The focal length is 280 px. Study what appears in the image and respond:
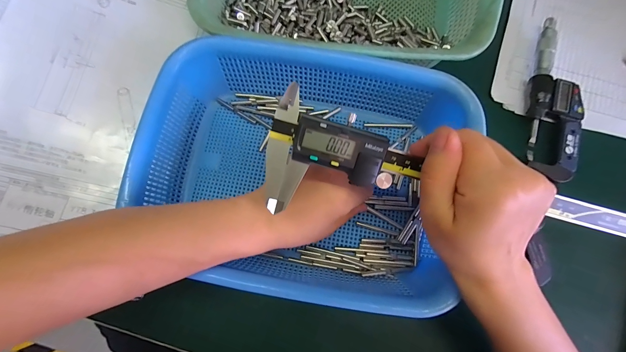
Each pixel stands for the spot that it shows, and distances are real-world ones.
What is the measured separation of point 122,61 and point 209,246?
0.730 feet

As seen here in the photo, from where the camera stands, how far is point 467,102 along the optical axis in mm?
249

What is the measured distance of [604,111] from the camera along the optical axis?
1.061 feet

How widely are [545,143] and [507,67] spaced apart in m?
0.097

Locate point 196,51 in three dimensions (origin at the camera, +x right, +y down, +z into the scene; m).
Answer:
(-0.108, -0.115, 0.262)

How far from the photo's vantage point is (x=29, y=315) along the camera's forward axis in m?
0.152

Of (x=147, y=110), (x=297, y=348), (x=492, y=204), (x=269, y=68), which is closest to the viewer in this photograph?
(x=492, y=204)

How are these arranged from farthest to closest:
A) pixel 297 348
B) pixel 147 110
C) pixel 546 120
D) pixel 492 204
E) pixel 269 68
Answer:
pixel 297 348 → pixel 546 120 → pixel 269 68 → pixel 147 110 → pixel 492 204

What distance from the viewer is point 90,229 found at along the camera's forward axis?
0.596 ft

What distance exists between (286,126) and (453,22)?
0.273 meters

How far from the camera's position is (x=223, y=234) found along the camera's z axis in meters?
0.203

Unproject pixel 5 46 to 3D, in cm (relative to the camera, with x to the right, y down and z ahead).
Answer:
(-28.7, -12.1, 26.4)

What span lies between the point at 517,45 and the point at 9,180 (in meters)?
0.539

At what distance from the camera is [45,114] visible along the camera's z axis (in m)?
0.264

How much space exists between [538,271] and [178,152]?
1.227 ft

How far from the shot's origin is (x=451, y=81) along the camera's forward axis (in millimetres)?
252

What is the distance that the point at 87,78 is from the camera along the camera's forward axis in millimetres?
280

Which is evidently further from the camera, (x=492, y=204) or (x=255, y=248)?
(x=255, y=248)

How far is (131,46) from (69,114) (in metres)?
0.089

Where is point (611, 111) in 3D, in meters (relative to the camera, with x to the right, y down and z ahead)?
(0.339, -0.074, 0.322)

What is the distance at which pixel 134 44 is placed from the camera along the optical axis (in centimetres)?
28.8

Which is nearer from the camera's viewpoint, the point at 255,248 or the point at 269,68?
the point at 255,248

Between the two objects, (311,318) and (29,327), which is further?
(311,318)
